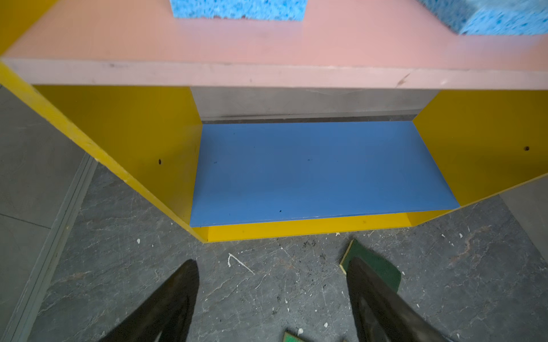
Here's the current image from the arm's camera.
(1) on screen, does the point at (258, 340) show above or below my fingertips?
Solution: below
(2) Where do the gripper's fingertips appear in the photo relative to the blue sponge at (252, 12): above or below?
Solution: below
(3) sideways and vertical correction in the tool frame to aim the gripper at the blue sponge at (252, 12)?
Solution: 1.1 cm left, 11.1 cm up
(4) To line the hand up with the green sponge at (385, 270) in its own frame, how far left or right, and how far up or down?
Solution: 24.0 cm right, 28.5 cm down
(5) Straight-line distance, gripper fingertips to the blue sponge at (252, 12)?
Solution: 13.5 cm
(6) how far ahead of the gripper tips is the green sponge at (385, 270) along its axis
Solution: 20.3 cm
